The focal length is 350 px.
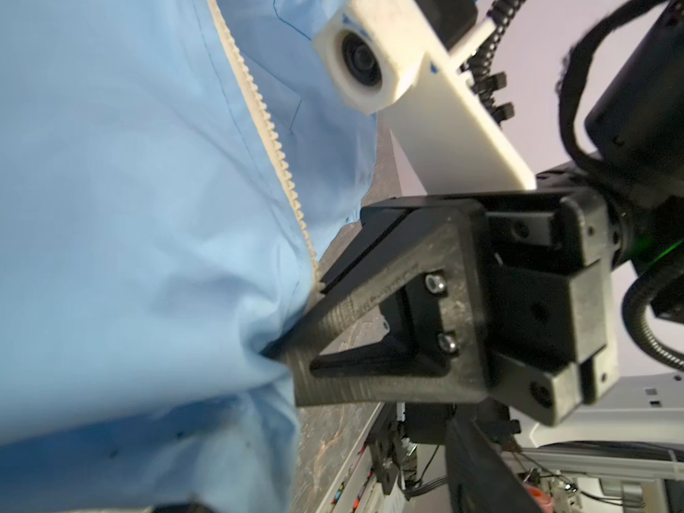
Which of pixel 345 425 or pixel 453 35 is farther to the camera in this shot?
pixel 345 425

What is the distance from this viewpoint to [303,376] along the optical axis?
0.112 meters

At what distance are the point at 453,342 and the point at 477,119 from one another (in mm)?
72

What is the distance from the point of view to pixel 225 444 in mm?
78

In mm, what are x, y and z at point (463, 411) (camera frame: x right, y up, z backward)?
(144, -170, -418)

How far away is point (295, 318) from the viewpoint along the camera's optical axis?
0.113m

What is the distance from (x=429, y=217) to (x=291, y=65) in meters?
0.206

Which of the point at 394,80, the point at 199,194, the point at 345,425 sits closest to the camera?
the point at 199,194

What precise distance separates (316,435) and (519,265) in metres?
0.249

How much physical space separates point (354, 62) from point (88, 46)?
8.8 centimetres

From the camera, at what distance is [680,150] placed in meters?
0.126

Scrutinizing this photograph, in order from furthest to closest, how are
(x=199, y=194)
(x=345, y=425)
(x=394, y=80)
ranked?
(x=345, y=425) → (x=394, y=80) → (x=199, y=194)

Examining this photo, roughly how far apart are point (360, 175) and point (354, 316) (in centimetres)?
20.1

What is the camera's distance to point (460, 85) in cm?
11.4

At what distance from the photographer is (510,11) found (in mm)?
123

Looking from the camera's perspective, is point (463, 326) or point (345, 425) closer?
point (463, 326)

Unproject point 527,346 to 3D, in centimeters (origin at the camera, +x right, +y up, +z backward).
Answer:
(6.3, -2.8, -11.9)

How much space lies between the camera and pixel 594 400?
11.1 cm

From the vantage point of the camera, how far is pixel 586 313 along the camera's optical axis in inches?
4.14

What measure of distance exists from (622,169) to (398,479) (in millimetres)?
402

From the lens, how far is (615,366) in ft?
0.373

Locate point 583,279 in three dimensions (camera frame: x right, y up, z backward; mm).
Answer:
(71, -6, -102)

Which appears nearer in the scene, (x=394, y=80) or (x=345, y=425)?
(x=394, y=80)
